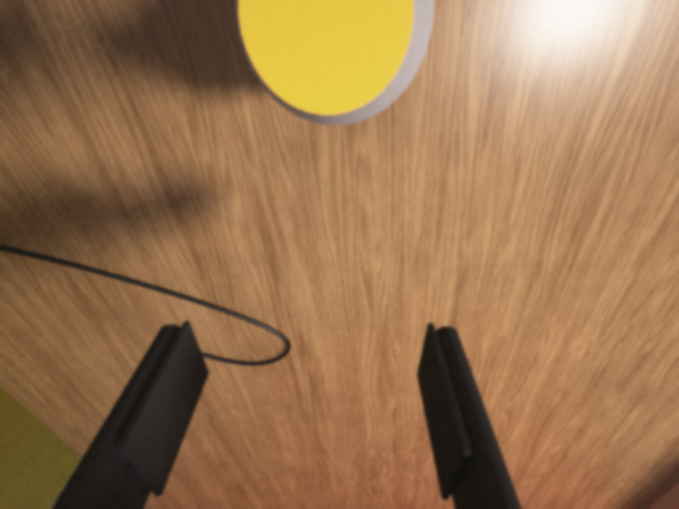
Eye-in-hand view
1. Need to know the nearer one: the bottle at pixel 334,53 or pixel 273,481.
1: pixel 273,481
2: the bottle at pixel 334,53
2
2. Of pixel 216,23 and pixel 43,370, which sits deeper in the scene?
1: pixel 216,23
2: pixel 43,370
2
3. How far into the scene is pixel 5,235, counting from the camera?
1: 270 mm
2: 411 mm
1
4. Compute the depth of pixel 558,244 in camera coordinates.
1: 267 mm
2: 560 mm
1
